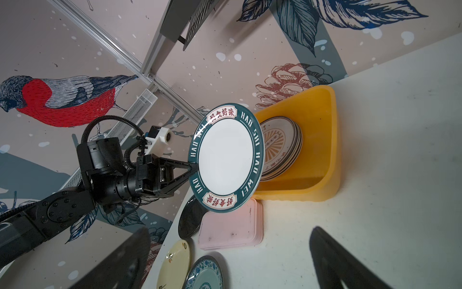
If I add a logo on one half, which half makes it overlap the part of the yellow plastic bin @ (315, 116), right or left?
right
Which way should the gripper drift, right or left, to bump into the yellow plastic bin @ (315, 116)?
right
